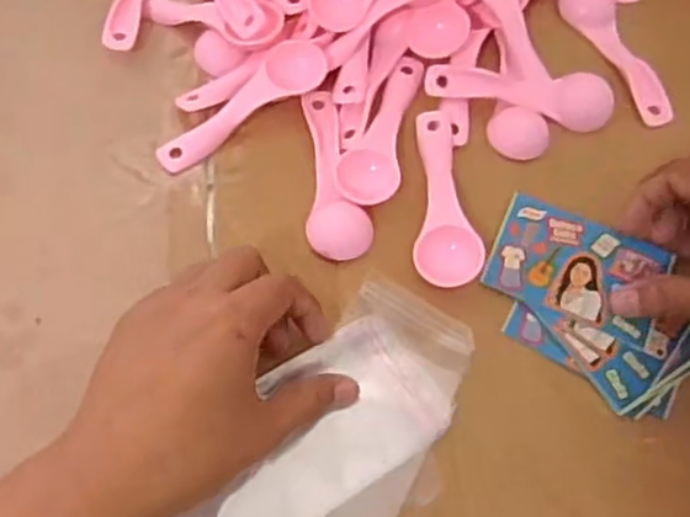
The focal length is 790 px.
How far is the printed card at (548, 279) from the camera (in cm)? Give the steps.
Opposite edges: (508, 205), (670, 270)
Real size across the view ~ 9.5 cm
Size in pixels = sqrt((670 - 508)**2 + (270 - 205)**2) = 175 px
Depth = focal length * real size / size in pixels = 790 * 9.5 / 175 = 42.9 cm
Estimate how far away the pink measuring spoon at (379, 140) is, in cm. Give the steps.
Opposite edges: (400, 60), (368, 207)
Real size across the view ~ 8.6 cm
Size in pixels = sqrt((400 - 368)**2 + (207 - 60)**2) = 150 px
Depth = focal length * real size / size in pixels = 790 * 8.6 / 150 = 45.3 cm
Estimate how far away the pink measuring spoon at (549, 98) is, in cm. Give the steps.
Opposite edges: (426, 88), (615, 97)
Real size across the view ~ 11.2 cm
Size in pixels = sqrt((615 - 426)**2 + (97 - 88)**2) = 189 px
Depth = focal length * real size / size in pixels = 790 * 11.2 / 189 = 46.8 cm
